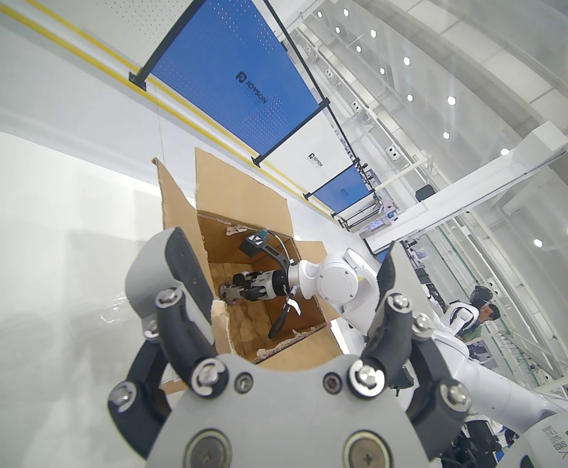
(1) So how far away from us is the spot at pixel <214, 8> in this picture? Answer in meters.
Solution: roughly 1.4 m
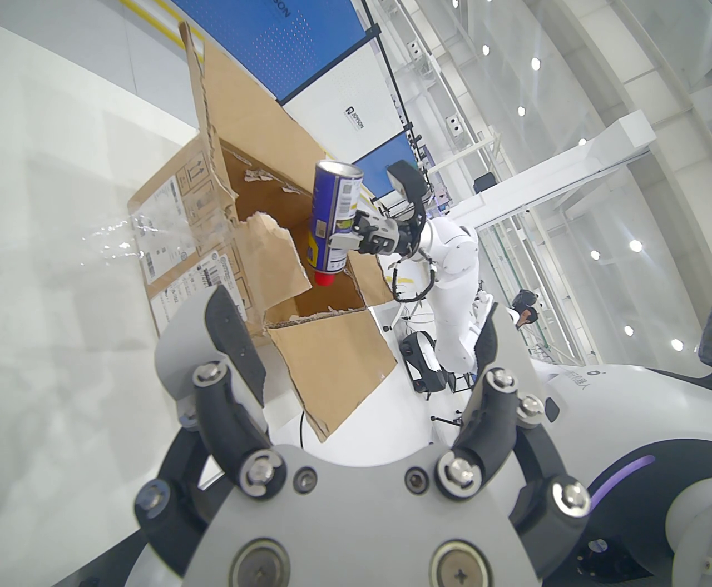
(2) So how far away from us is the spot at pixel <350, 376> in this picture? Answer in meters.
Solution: roughly 0.3 m
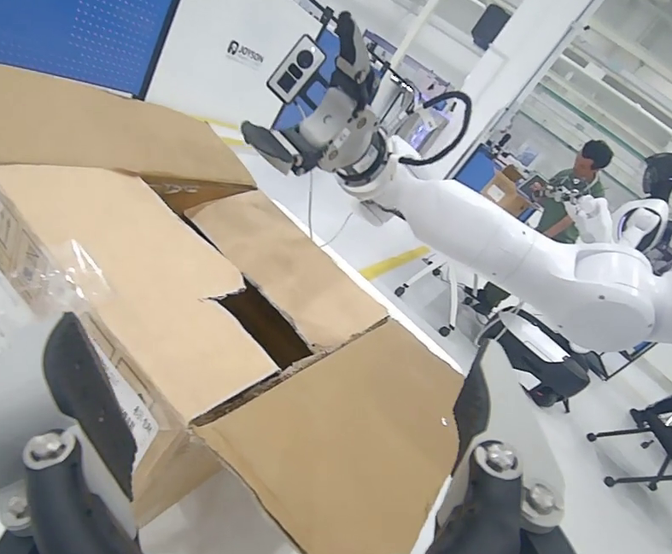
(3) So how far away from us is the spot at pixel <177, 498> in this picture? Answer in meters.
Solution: roughly 0.3 m
